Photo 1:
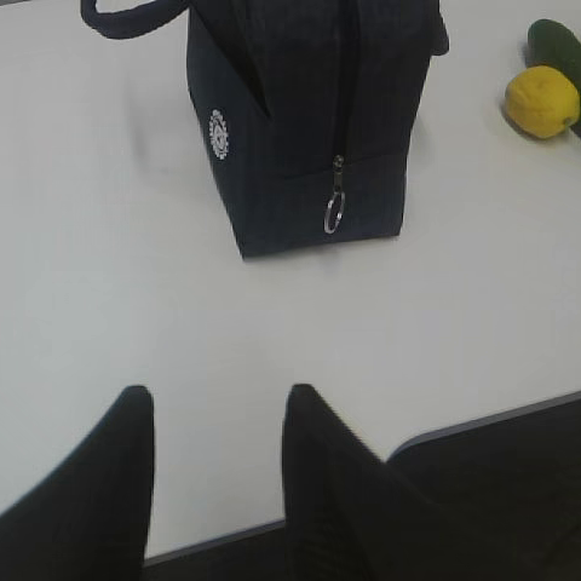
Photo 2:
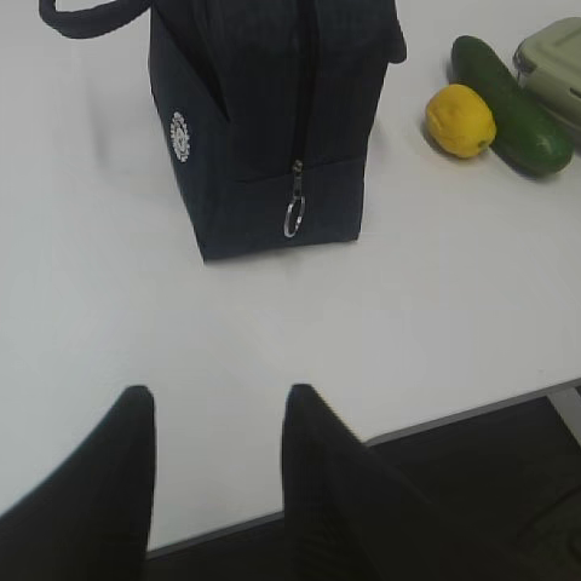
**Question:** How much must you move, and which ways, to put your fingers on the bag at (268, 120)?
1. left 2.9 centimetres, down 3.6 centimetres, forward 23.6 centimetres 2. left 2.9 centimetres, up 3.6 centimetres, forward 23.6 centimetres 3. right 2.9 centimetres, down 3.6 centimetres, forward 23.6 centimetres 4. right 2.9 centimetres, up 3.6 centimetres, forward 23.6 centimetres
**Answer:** 4.

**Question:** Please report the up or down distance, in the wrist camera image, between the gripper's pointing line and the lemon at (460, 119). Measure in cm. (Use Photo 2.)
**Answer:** up 1.8 centimetres

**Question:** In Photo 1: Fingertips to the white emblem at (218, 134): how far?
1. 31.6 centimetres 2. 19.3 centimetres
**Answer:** 1.

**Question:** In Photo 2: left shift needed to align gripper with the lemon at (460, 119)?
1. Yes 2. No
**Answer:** 2.

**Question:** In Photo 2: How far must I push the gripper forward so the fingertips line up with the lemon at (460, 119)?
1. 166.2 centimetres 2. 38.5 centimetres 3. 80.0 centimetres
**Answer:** 2.

